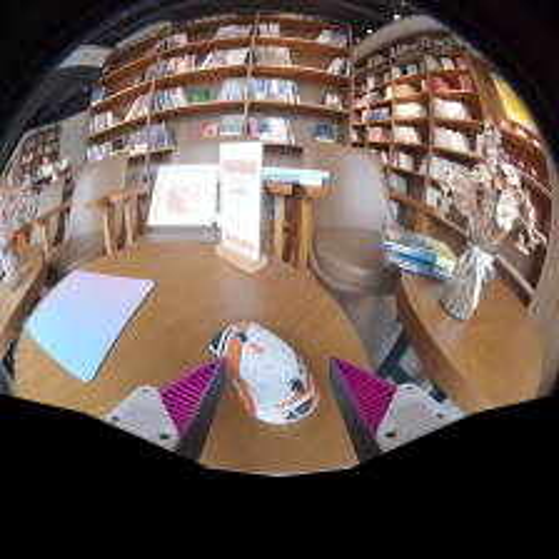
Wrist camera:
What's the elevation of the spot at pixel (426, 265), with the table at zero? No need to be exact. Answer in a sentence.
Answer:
Its height is 2 centimetres.
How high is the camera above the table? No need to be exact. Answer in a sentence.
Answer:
It's 19 centimetres up.
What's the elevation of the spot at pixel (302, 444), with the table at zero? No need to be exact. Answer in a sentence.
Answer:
It's 0 centimetres up.
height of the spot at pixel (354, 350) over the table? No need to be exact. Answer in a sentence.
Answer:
Its height is 0 centimetres.
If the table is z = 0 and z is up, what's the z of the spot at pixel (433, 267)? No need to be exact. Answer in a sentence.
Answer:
It's 2 centimetres up.
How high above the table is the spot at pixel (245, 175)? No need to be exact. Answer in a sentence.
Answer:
It's 16 centimetres up.
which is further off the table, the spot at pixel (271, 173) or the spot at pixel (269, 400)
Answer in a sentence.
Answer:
It's the spot at pixel (271, 173).
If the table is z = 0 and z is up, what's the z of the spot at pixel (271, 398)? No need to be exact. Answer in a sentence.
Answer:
It's 3 centimetres up.
